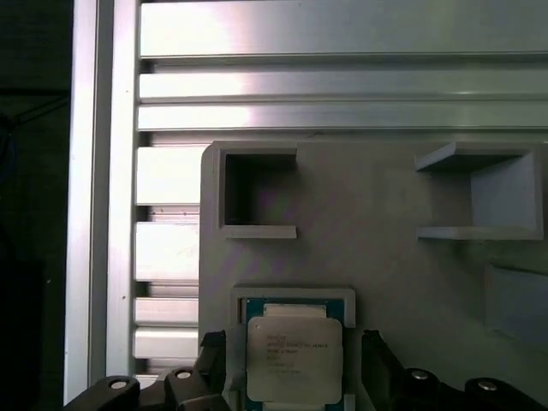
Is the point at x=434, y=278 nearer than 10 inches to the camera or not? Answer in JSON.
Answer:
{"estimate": true}
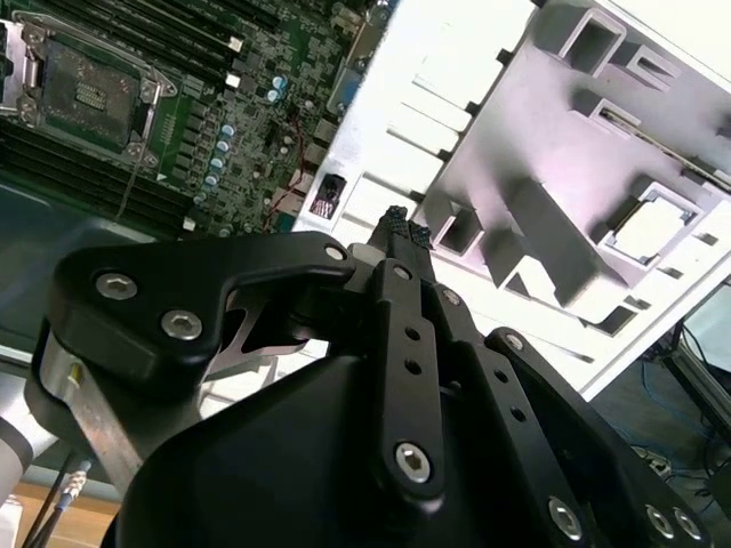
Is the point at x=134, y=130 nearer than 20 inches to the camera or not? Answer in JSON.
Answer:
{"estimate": true}
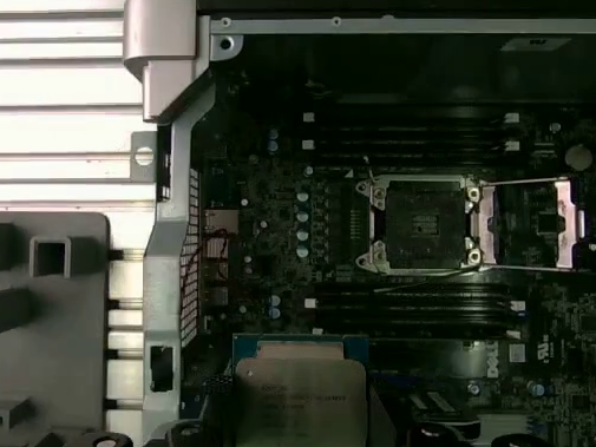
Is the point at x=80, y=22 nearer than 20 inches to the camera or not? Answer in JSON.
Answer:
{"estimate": true}
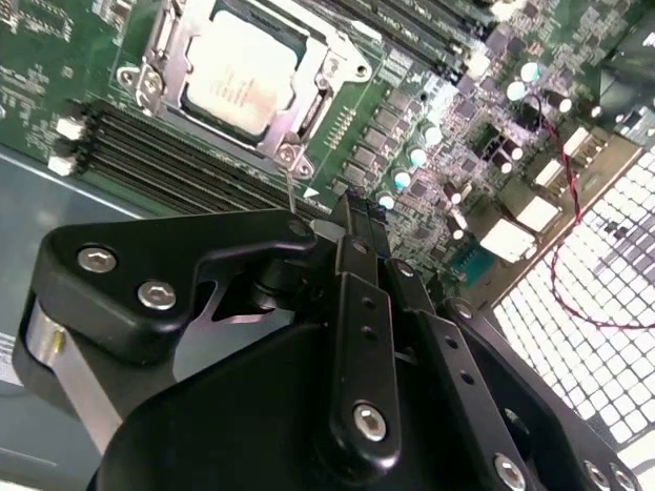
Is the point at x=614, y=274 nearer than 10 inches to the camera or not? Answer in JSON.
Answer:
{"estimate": true}
